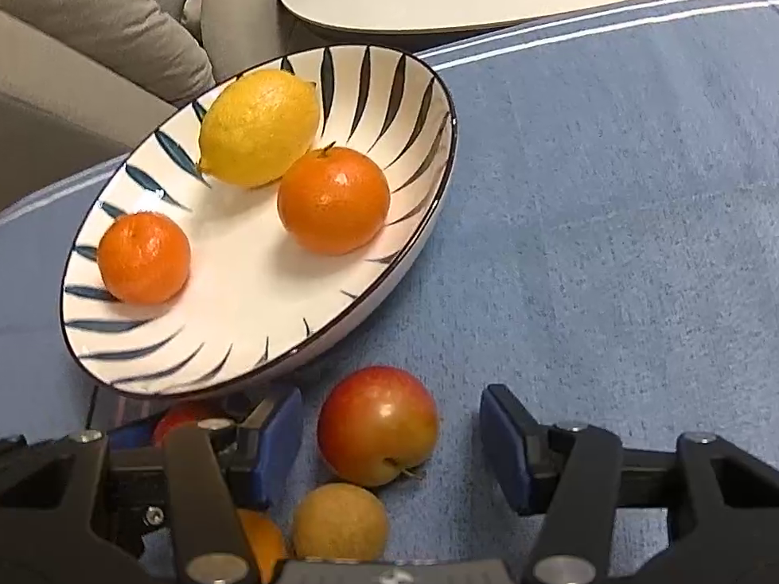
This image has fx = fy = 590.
Operator: Making a collage where they overlap and the real depth order is kept, which of the yellow lemon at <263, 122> or the red fruit at <378, 423> goes behind?
Robot: the yellow lemon
Operator: Cropping in from just one edge, from which edge, bottom or top, would the red fruit at <378, 423> survive longer than the yellow lemon?
Robot: top
Operator: If you swept your eyes up from the bottom edge of the picture, which of the yellow lemon or the red fruit at <378, 423> would you come to first?
Robot: the red fruit
